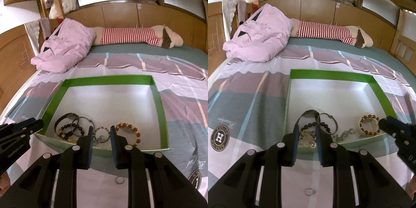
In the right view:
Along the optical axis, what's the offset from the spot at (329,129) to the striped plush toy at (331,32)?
~0.51 m
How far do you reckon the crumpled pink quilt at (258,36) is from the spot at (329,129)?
~0.56 m
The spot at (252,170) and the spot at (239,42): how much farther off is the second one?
~0.28 m
